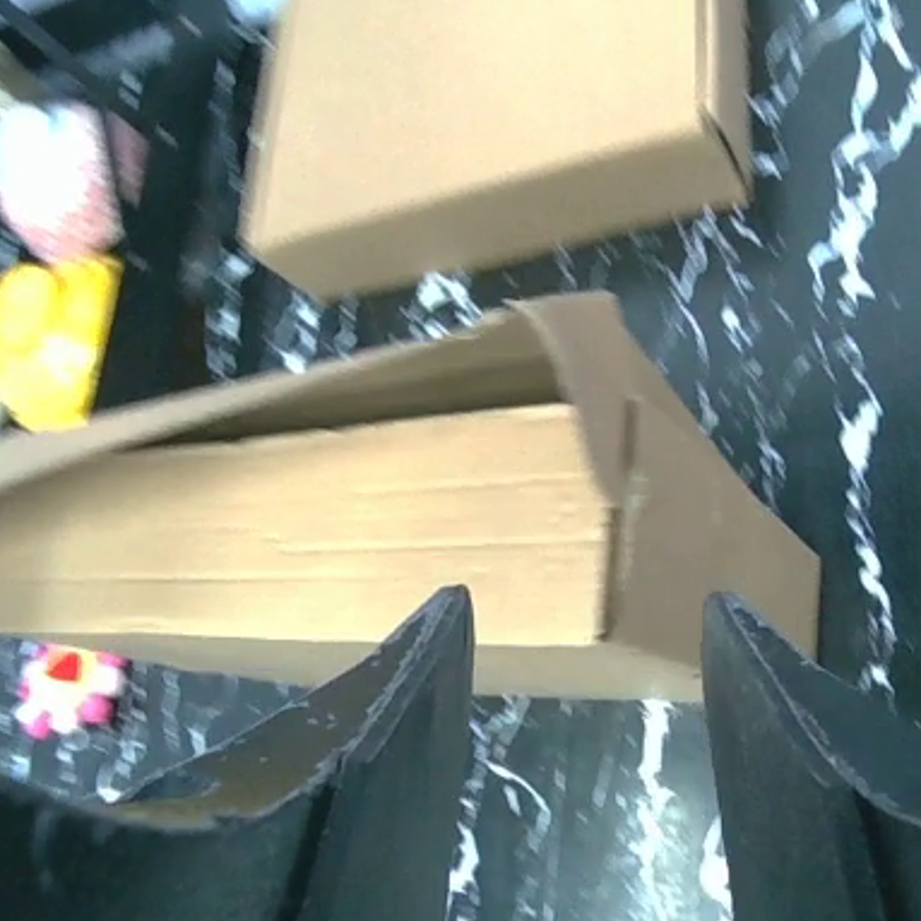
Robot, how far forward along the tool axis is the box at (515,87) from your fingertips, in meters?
0.35 m or so.

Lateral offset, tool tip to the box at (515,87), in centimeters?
I'd say 4 cm left.

